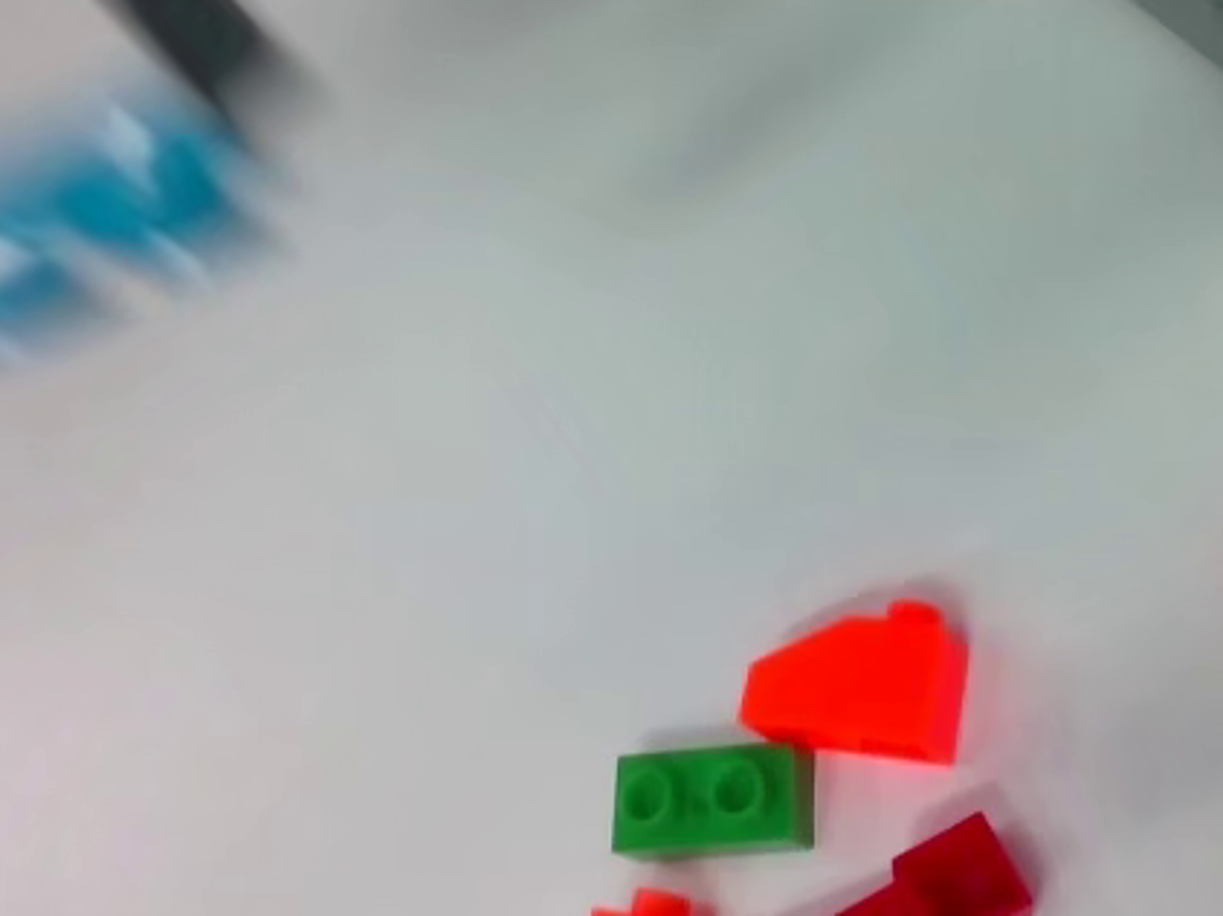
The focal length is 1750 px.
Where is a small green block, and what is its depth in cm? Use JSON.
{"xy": [725, 795], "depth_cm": 28.1}
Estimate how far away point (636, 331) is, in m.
0.339
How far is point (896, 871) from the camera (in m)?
0.263
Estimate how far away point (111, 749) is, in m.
0.340
